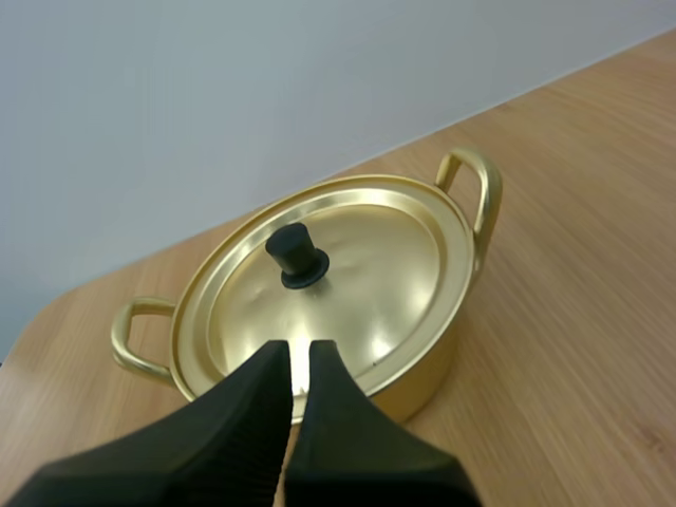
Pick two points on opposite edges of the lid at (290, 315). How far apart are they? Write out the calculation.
Physical size: about 15.9 cm
Edges: (173, 374), (468, 227)
Size in the image = sqrt((468 - 173)^2 + (374 - 227)^2) = 330 px
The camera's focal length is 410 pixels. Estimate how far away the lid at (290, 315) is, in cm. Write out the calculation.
Distance = focal length * physical size / size in the image = 410 * 15.9 / 330 = 19.8 cm
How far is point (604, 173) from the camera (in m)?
0.29
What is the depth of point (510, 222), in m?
0.29
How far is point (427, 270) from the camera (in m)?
0.20
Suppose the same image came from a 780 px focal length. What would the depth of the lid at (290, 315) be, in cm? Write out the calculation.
Distance = focal length * physical size / size in the image = 780 * 15.9 / 330 = 37.6 cm
